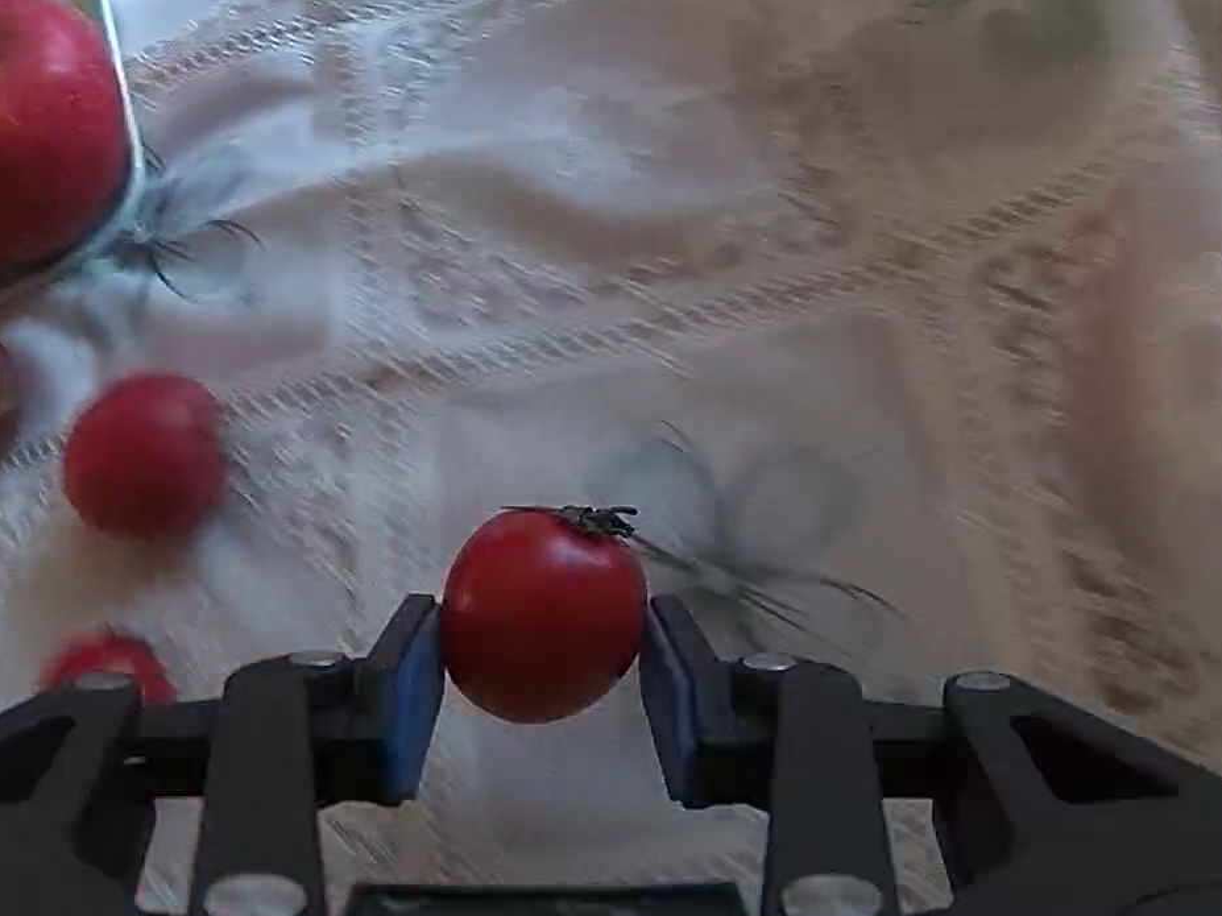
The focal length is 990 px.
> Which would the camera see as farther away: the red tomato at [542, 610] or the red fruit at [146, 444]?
The farther one is the red fruit.
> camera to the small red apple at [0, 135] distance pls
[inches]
About 8.5 in.
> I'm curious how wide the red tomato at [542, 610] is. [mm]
Best guess: 28 mm.
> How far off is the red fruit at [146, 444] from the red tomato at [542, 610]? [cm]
~12.1 cm
